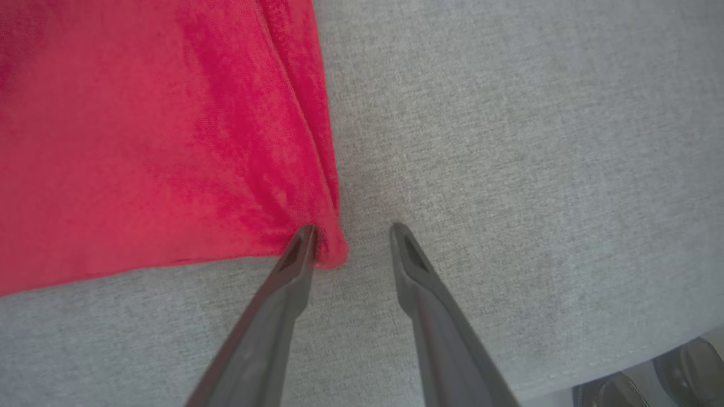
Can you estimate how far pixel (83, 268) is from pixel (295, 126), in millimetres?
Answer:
98 mm
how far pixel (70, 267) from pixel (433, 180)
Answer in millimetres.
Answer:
143 mm
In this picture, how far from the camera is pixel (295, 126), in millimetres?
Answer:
104 mm
